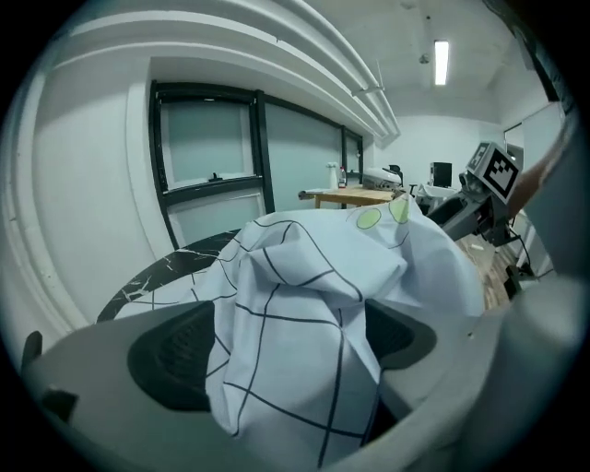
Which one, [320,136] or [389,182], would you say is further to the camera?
[320,136]

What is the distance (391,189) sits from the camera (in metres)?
1.149

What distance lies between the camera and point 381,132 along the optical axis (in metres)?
2.473

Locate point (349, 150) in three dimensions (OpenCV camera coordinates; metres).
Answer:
(1.088, -1.586, 2.297)

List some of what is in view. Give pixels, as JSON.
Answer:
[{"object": "tablecloth", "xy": [295, 314]}]

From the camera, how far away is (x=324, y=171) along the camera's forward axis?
6.183 ft

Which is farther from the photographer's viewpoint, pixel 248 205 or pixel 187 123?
pixel 248 205

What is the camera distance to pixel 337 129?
6.177 feet

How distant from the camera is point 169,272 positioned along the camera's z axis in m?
0.294

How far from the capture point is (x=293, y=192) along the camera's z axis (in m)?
1.565

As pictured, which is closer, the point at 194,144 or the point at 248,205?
the point at 194,144

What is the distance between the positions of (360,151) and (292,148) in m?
2.047

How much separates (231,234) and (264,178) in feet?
2.853

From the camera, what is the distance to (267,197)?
1.294 meters

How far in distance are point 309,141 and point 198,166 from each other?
1.307 m

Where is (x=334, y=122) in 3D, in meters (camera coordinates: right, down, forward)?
(0.634, -1.707, 1.730)

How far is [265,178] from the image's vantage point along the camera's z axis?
121.3 cm

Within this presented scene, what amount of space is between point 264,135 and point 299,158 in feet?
1.793
